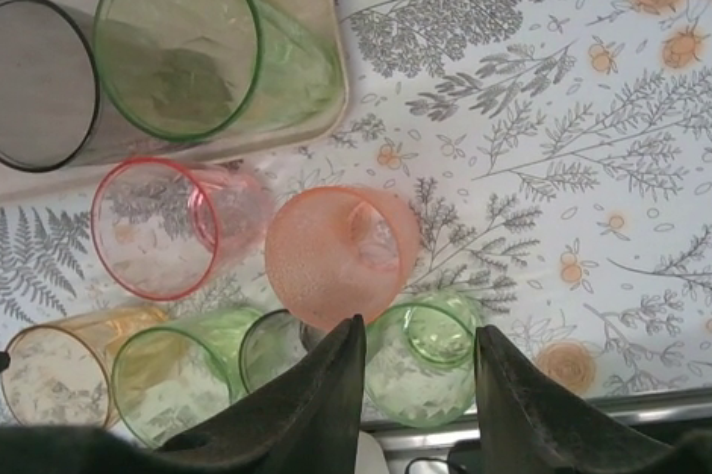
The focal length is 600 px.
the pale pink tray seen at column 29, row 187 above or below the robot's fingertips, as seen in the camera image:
Above.
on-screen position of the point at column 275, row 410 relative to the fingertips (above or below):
Below.
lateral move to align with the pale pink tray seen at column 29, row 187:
30.7 cm left.
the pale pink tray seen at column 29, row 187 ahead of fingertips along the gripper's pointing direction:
25.4 cm.
